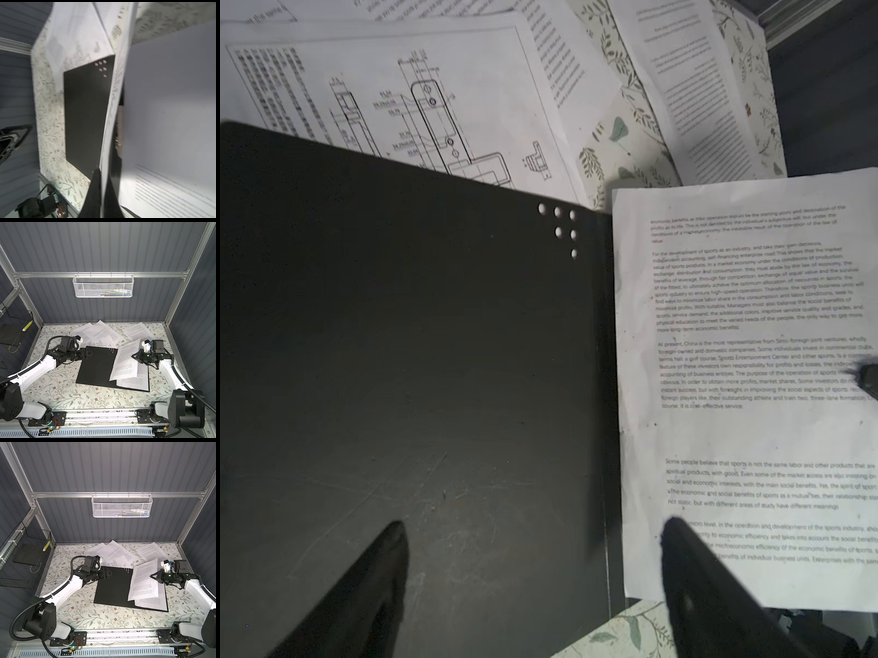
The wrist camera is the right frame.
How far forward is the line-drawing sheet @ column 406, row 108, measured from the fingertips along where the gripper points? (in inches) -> 8.0 in
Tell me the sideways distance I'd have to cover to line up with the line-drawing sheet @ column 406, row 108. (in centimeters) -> 7.7 cm to the left
